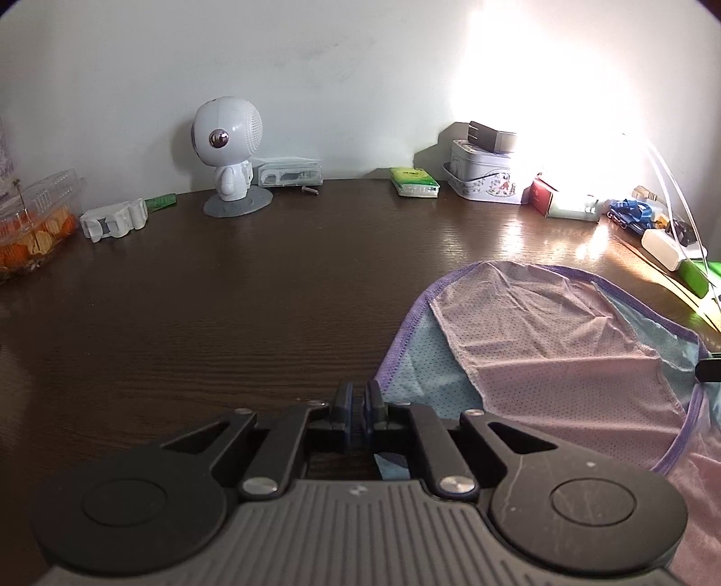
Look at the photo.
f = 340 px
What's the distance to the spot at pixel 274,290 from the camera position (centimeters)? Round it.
Depth: 25 centimeters.
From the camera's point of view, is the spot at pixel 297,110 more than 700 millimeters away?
No.
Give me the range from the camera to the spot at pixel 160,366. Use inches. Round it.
Maybe 7 inches.
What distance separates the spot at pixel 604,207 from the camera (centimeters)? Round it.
It's about 40 centimeters away.
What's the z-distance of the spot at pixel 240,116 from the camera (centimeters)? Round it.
The spot at pixel 240,116 sits about 29 centimeters away.
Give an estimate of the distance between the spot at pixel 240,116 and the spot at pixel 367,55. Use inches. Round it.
7 inches or so.
